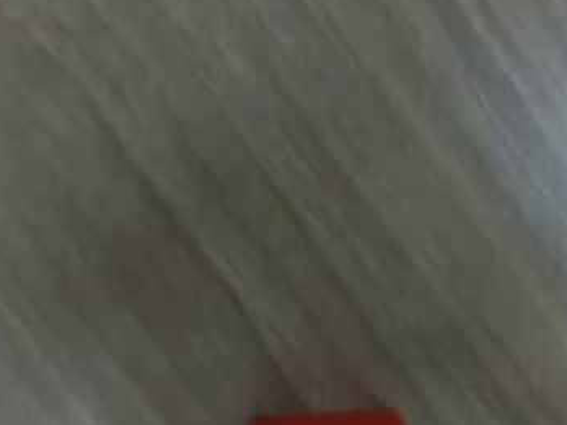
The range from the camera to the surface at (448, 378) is 16.9 cm.
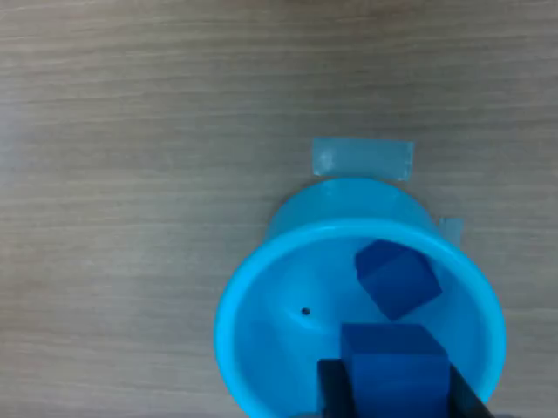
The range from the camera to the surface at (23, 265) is 27.5 cm.
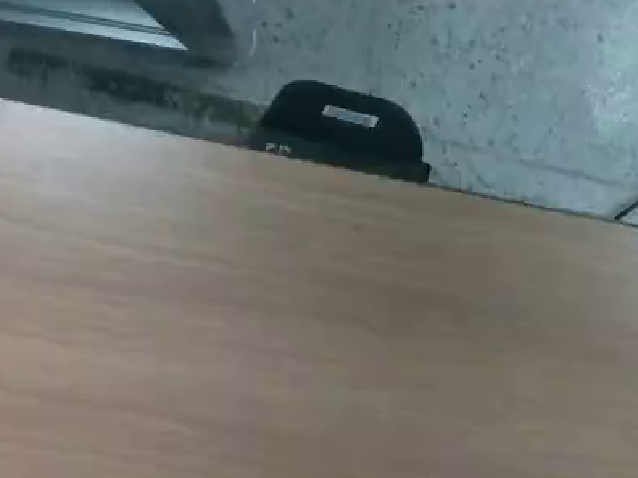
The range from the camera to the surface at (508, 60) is 119.6 cm.
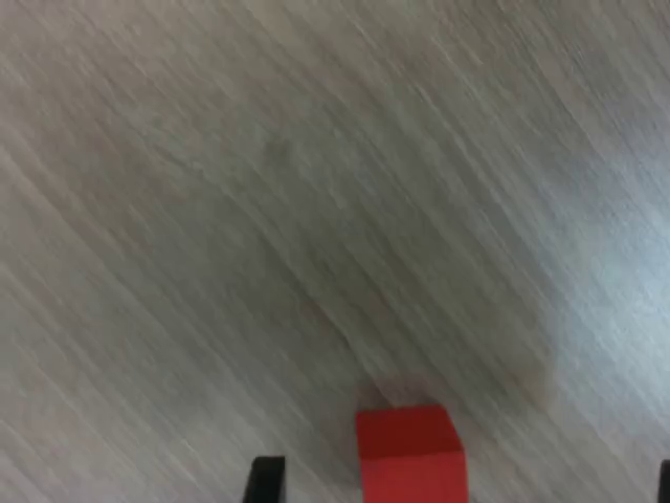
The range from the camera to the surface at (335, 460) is 18.5 cm.
